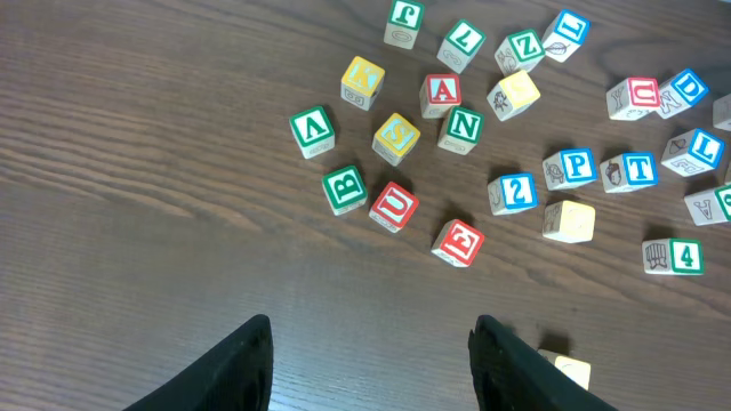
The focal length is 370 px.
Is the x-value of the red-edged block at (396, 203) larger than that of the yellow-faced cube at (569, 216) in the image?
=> no
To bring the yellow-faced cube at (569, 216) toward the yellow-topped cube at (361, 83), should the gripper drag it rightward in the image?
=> no
